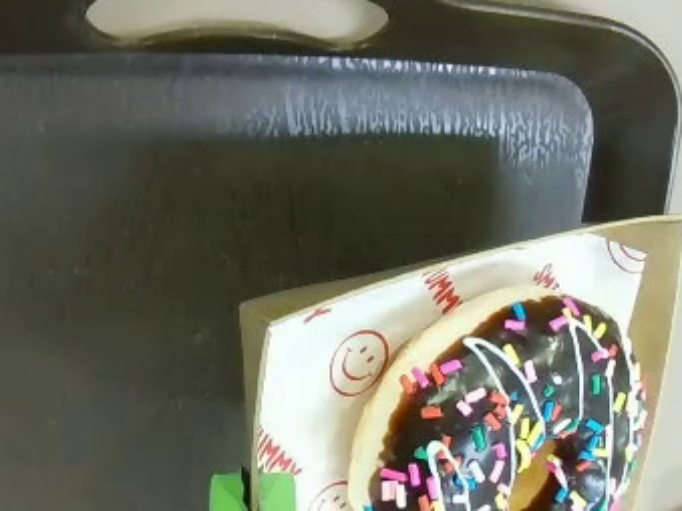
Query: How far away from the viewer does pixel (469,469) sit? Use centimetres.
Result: 16.7 cm.
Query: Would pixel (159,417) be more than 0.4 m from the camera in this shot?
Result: nope
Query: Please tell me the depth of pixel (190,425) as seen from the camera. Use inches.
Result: About 9.8 in.
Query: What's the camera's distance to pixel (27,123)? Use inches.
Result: Close to 8.0 in.
